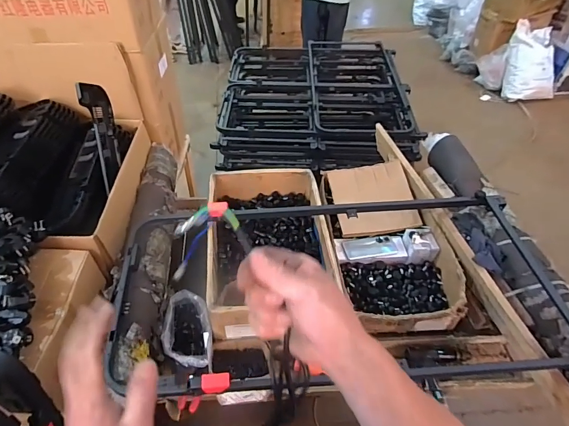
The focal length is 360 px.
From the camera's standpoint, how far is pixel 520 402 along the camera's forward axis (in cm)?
150.7

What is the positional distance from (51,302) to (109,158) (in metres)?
0.459

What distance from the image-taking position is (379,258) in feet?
3.661

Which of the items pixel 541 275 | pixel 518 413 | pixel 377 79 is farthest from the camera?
pixel 377 79

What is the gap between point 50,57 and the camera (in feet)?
3.597

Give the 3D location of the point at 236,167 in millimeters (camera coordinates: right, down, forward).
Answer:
(-262, -240, 1923)

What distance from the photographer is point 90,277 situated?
0.873 metres

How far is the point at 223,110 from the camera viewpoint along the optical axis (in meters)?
2.093

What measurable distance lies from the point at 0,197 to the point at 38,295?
282mm

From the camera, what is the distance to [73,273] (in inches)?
32.49

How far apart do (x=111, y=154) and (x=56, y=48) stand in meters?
0.375

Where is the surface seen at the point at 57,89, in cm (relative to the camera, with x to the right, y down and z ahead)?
(-76.0, -41.1, 116.7)

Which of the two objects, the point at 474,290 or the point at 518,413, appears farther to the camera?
the point at 518,413

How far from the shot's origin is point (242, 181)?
1247 millimetres

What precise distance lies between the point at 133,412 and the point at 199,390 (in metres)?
0.381

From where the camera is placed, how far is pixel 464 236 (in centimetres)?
106.2

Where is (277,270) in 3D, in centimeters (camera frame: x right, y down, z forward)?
(-0.7, 5.6, 34.2)

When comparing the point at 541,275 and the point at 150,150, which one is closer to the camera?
the point at 541,275

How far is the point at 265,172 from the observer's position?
1.255 meters

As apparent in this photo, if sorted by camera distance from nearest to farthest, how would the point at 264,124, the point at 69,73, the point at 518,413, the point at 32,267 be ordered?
1. the point at 32,267
2. the point at 69,73
3. the point at 518,413
4. the point at 264,124

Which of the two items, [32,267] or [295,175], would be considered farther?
[295,175]

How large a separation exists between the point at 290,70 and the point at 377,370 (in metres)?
2.564

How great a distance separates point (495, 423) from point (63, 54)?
2.161 m
